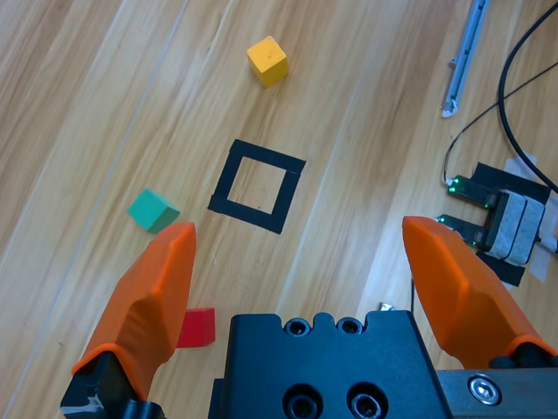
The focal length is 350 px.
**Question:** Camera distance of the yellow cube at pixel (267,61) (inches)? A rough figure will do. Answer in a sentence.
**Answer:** The depth is 18 in.

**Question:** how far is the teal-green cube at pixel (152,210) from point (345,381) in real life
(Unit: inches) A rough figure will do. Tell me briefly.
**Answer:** Around 16 in, point to point.

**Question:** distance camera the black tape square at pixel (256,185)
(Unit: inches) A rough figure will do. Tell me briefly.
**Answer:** Looks like 18 in.

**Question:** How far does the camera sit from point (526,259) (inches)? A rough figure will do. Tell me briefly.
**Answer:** Looks like 15 in.

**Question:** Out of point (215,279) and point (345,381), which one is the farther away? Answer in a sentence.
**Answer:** Point (215,279) is further away.

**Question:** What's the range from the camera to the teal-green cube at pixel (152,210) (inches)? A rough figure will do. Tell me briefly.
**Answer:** 17 in from the camera.

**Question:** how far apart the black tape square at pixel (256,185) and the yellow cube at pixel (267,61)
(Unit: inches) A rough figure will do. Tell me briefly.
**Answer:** About 6 in.

